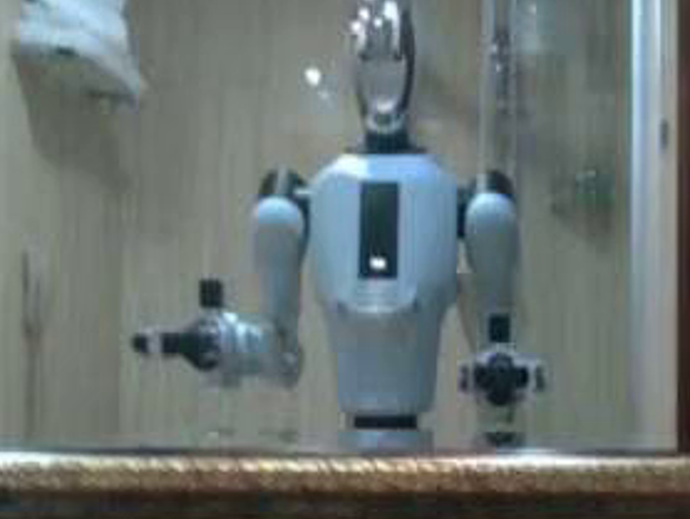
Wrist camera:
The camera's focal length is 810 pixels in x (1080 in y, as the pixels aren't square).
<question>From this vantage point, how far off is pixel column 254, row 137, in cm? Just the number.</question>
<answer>265</answer>
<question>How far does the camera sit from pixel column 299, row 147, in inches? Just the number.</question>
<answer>102</answer>
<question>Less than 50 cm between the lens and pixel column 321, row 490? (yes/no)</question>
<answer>no</answer>
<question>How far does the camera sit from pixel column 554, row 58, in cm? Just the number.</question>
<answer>220</answer>
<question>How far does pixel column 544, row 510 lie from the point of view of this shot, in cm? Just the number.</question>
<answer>66</answer>
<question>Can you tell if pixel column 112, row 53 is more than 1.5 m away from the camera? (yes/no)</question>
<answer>yes</answer>
